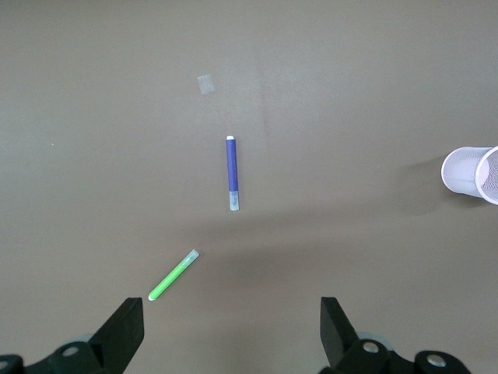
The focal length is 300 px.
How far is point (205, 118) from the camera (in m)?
0.531
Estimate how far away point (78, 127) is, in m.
0.543
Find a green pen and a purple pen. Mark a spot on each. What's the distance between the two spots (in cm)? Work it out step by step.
Green pen: pixel (172, 276), depth ≈ 57.0 cm
Purple pen: pixel (232, 172), depth ≈ 53.7 cm
Difference in the image plane ≈ 22.7 cm
Depth difference = 57.0 − 53.7 = 3.3 cm
Straight-line distance = √(difference in the image plane² + depth difference²) = √(22.7² + 3.3²) = 22.9 cm
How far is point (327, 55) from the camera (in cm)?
50.6
